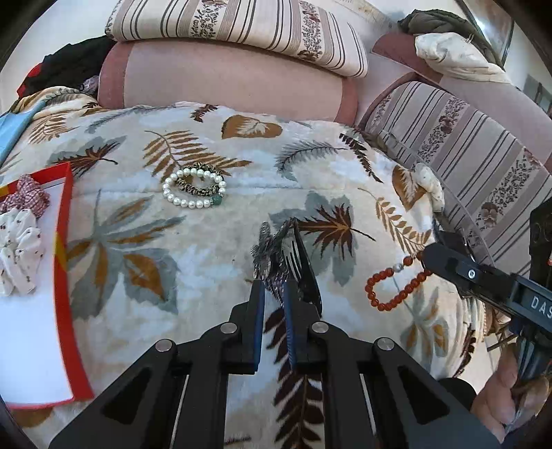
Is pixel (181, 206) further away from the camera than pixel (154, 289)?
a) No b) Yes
b)
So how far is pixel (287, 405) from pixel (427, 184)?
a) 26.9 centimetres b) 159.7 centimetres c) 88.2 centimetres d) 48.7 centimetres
d)
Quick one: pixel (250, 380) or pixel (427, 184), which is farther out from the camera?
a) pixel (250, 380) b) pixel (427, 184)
b)
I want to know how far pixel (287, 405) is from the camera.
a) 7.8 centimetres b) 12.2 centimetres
b)
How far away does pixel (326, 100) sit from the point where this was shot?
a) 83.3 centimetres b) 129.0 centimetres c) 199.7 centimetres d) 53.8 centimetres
d)
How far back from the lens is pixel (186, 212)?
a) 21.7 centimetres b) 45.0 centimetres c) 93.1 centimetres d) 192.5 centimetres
a)
